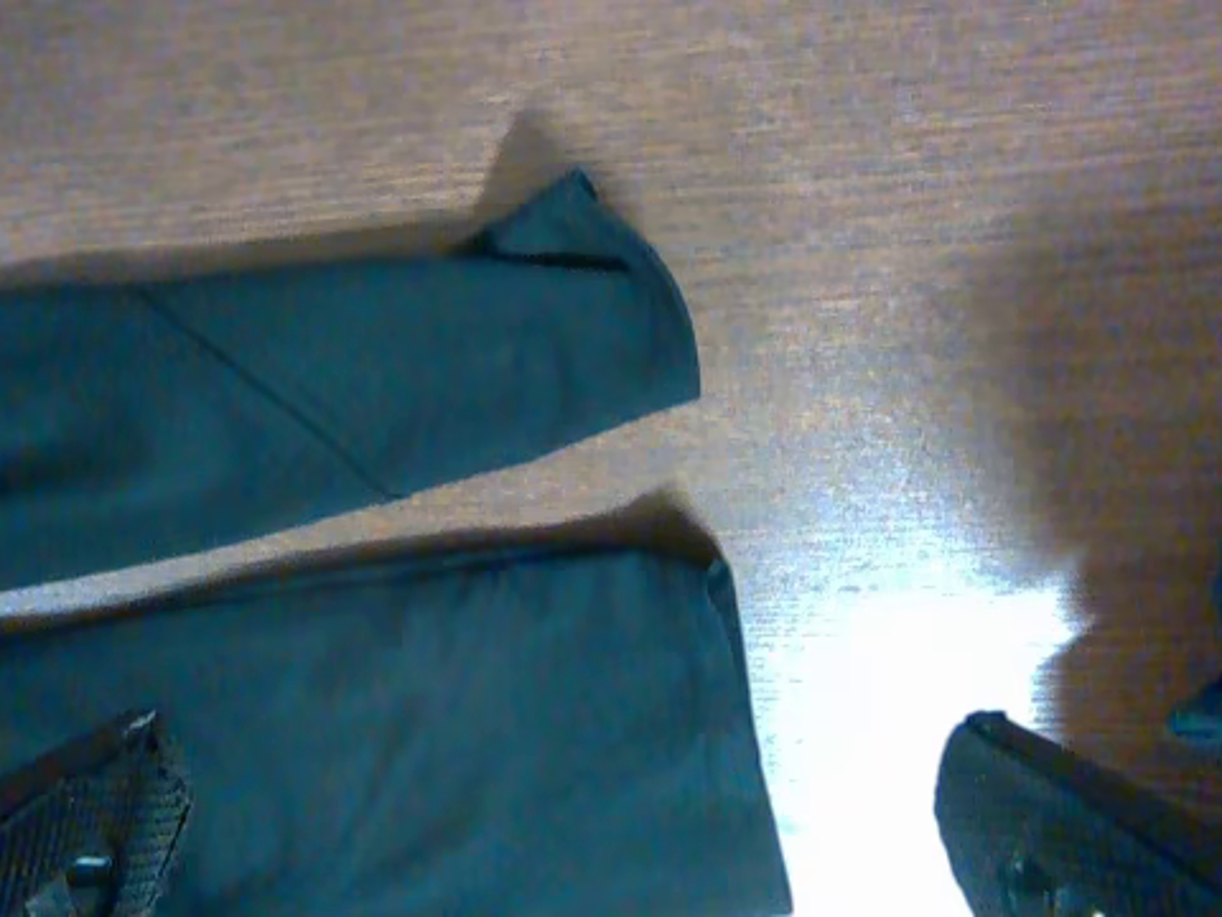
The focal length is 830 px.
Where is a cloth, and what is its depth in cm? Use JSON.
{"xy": [24, 436], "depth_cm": 24.9}
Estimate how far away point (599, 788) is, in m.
0.26
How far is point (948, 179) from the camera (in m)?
0.21
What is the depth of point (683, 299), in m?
0.21
